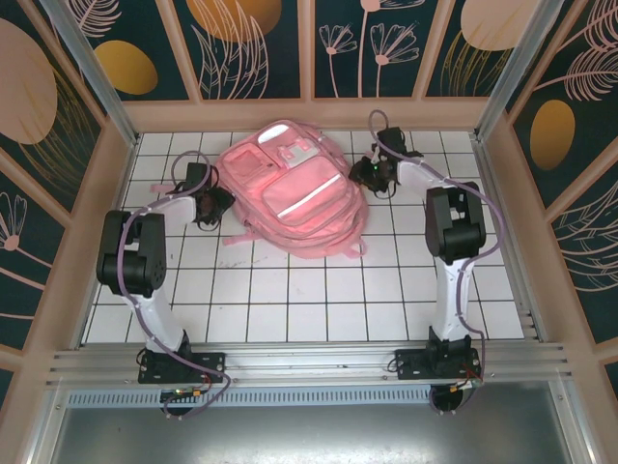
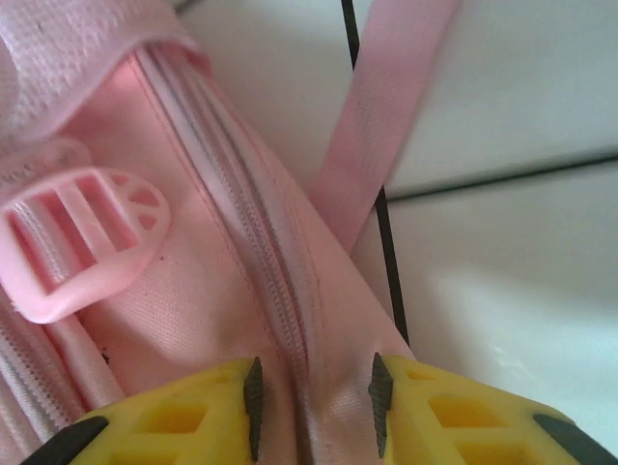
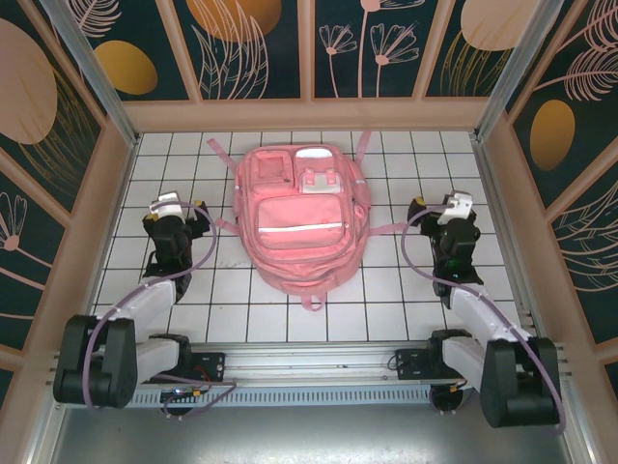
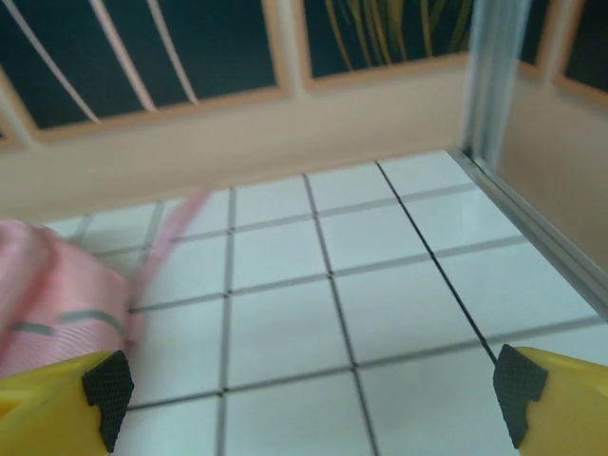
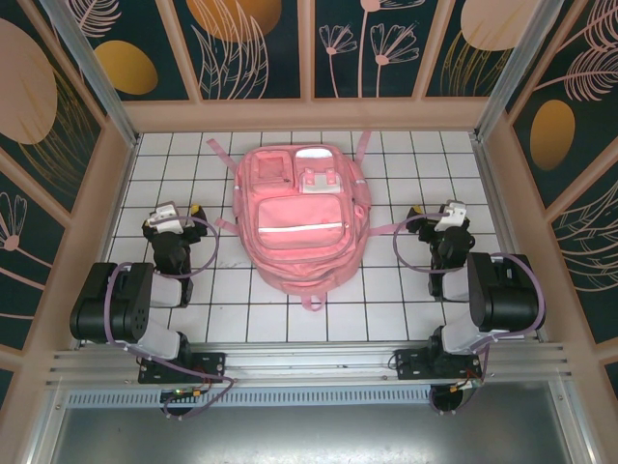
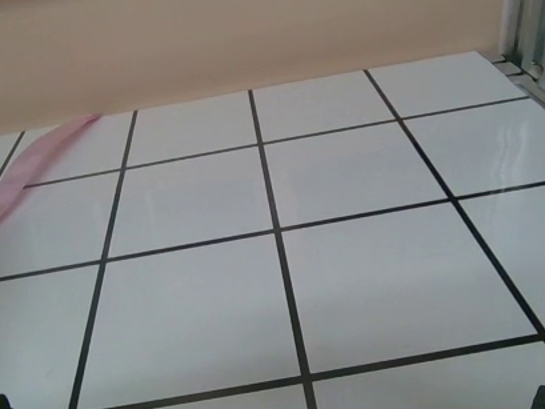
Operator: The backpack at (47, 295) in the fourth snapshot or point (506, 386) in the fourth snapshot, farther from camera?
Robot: backpack at (47, 295) in the fourth snapshot
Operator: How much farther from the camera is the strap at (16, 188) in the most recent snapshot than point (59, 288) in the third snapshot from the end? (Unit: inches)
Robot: 3.2
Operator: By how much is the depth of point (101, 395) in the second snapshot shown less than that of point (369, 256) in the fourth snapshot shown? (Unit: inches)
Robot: 11.0
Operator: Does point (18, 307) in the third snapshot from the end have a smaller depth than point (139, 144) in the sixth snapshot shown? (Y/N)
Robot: Y
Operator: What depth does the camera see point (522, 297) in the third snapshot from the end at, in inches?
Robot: 12.3
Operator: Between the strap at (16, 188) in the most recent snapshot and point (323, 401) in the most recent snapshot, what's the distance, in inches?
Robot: 11.1
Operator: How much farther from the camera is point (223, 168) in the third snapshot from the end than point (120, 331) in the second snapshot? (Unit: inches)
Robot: 16.9
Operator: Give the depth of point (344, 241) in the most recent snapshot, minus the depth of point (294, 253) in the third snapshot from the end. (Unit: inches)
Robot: -4.3
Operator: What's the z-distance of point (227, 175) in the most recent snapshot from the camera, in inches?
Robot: 13.9
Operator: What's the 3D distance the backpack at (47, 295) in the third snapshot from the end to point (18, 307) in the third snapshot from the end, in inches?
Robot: 0.8
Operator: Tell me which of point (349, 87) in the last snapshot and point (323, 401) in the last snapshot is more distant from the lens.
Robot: point (349, 87) in the last snapshot
